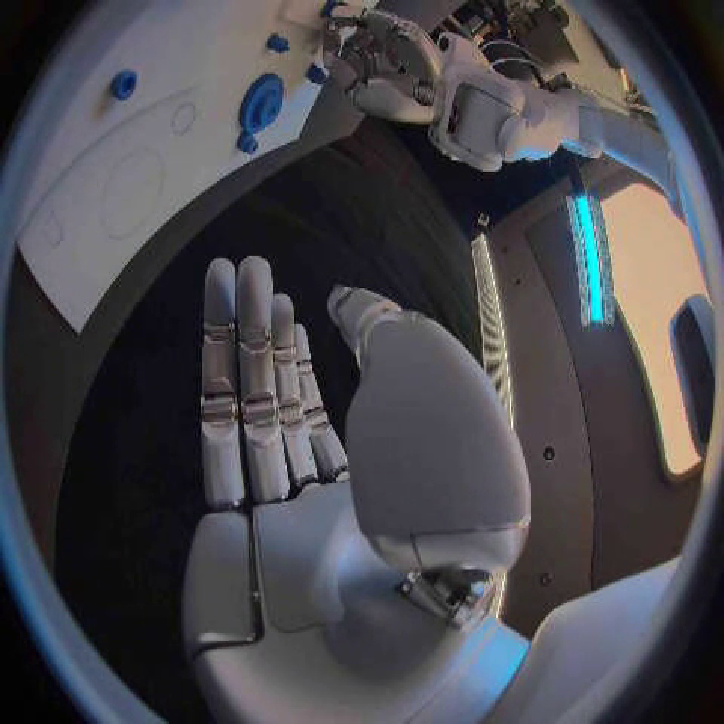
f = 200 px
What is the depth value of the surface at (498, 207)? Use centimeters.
Maybe 194.0 cm.

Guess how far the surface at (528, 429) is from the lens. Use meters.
About 0.985 m.

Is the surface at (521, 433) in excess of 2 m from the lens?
No

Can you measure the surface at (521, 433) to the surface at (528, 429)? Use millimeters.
I'd say 56 mm.

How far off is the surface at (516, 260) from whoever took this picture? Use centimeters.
I'd say 157.6 cm.

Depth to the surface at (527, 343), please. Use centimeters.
The surface at (527, 343) sits about 121.1 cm away.

